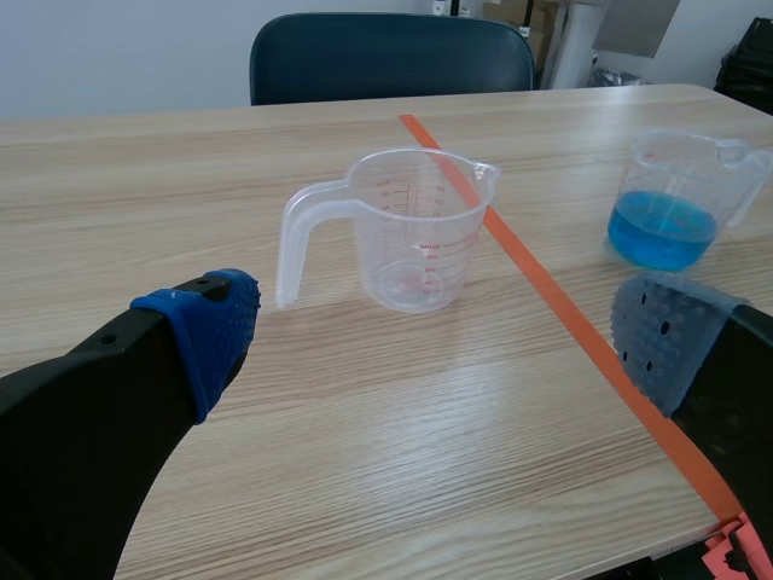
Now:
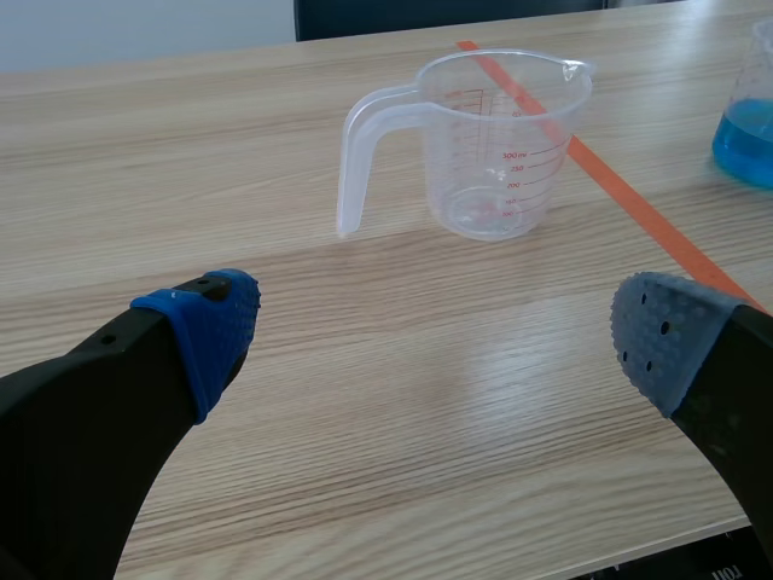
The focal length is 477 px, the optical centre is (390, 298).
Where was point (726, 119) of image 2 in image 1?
[615, 208]
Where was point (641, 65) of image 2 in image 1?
[559, 147]
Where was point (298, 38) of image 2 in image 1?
[253, 101]
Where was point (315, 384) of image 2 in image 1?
[249, 448]
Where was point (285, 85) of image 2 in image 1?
[237, 150]
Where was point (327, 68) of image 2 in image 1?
[278, 135]
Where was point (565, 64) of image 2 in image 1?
[477, 167]
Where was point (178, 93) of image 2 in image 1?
[132, 154]
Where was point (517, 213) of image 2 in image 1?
[436, 290]
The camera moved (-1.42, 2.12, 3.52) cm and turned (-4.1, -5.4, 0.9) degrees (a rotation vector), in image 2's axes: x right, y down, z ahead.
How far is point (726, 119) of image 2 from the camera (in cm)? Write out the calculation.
Match in image 1: (615, 208)
Lens distortion: small
With the camera's turn undone = (615, 208) rotated by (4.1, 5.4, -0.9) degrees = (675, 162)
Disparity in x = 675 - 726 = -51 px
Pixels from centre = 675 - 390 = 285 px
Depth = (focal length * move right - pixels from centre * move ahead) / disparity = (477 * (-1.42) - 285 * 3.52) / (-51) = (-677.34 - 1003.2) / (-51) = -1680.54 / (-51) = 33.0 cm
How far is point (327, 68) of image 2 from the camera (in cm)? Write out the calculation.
Match in image 1: (278, 135)
Lens distortion: small
With the camera's turn undone = (278, 135) rotated by (4.1, 5.4, -0.9) degrees = (319, 101)
Disparity in y = 101 - 68 = 33 px
Pixels from centre = 101 - 298 = -197 px
Depth = (focal length * move down - pixels from centre * move ahead) / disparity = (477 * 2.12 - (-197) * 3.52) / 33 = (1011.24 - (-693.44)) / 33 = 1704.68 / 33 = 51.7 cm
